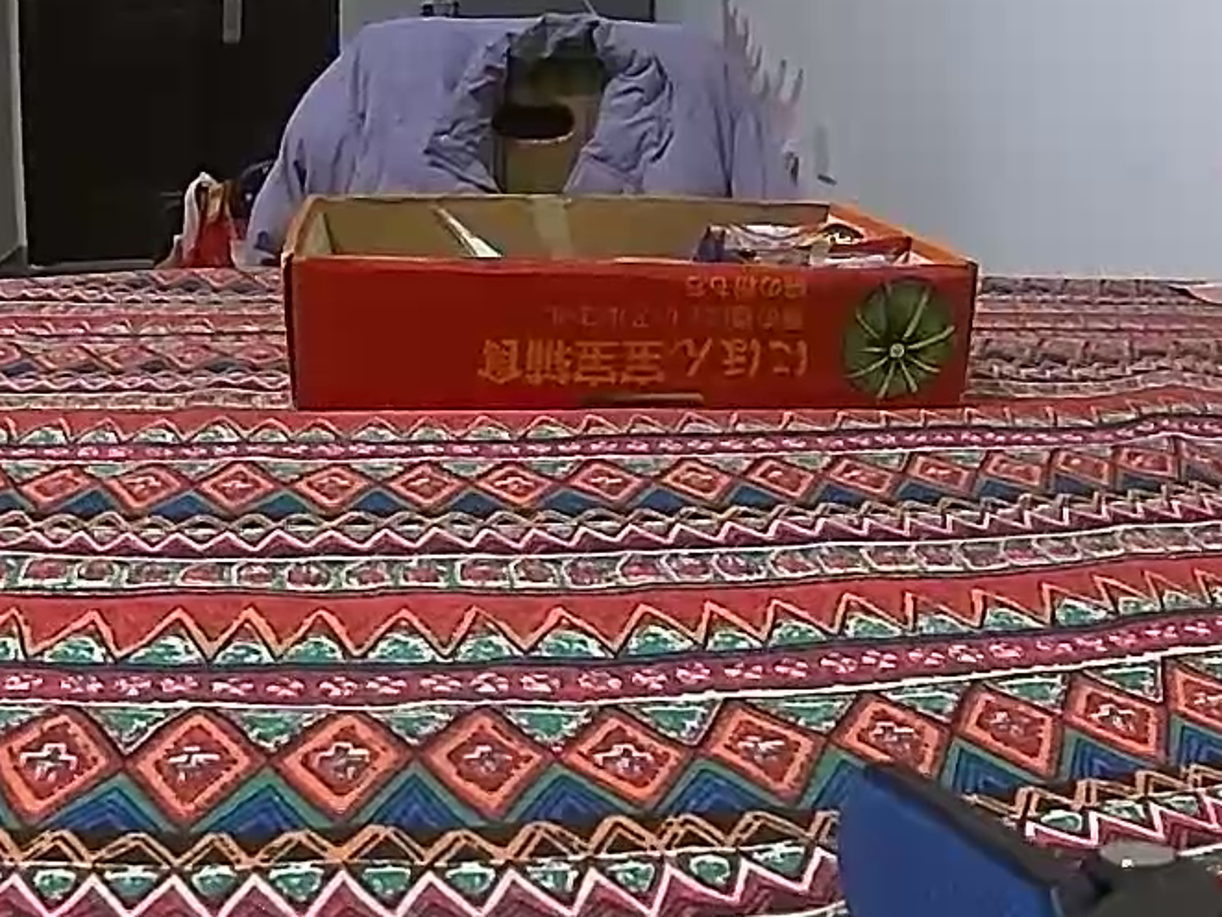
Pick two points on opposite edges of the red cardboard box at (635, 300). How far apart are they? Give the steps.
True span: about 32.3 cm
Opposite edges: (287, 302), (973, 299)
Span in the image = sqrt((973 - 287)^2 + (302 - 299)^2) = 686 px
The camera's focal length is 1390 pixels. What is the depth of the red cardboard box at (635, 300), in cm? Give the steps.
Distance from the camera = focal length * true span / span in the image = 1390 * 32.3 / 686 = 65.4 cm
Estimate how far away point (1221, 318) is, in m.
0.86
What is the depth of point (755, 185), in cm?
153.8
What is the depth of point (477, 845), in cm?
29.8
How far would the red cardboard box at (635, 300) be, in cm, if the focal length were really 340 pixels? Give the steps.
Distance from the camera = focal length * true span / span in the image = 340 * 32.3 / 686 = 16.0 cm
